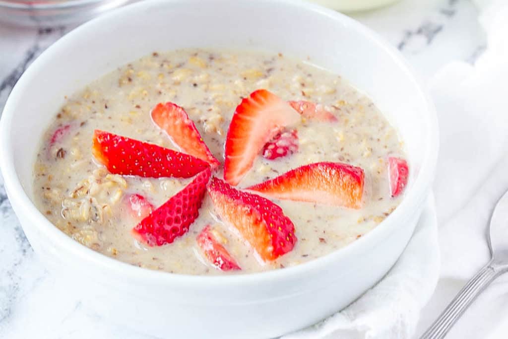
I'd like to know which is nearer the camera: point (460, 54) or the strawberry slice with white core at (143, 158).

The strawberry slice with white core at (143, 158).

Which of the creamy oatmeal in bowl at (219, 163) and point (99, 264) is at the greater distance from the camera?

The creamy oatmeal in bowl at (219, 163).

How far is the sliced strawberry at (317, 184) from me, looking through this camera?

~38.5 centimeters.

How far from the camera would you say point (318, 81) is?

~43.7 centimeters.

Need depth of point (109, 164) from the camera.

~39.4 centimeters.

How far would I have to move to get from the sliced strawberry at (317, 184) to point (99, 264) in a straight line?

~7.7 centimeters.

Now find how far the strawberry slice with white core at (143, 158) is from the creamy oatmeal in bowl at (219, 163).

~2.4 centimeters.

